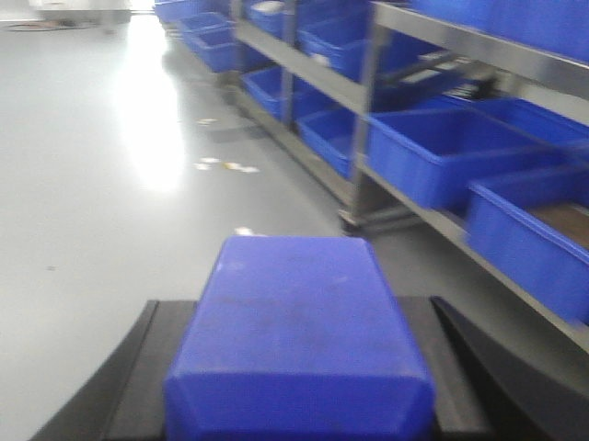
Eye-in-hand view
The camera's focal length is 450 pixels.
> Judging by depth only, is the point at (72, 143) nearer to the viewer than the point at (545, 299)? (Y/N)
N.
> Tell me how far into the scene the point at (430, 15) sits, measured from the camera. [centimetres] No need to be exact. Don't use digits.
One hundred nineteen centimetres.
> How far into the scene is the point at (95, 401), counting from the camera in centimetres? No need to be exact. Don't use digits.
Eight centimetres.
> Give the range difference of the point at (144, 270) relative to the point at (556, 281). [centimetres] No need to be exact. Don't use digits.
Sixty-five centimetres.
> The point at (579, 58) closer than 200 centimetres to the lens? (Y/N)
Y.
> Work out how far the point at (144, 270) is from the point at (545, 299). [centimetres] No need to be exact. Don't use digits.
One hundred twenty-two centimetres.
